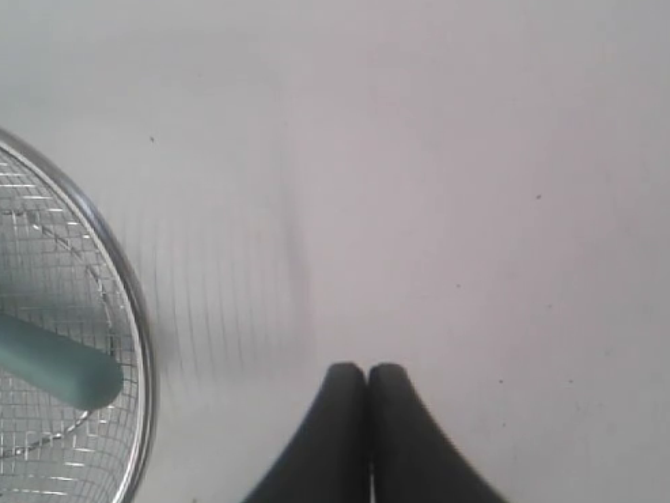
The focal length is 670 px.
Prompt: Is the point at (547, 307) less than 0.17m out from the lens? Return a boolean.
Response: False

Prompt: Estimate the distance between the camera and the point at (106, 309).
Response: 0.293m.

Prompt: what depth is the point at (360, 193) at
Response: 0.270m.

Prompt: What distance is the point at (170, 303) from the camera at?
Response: 0.291m.

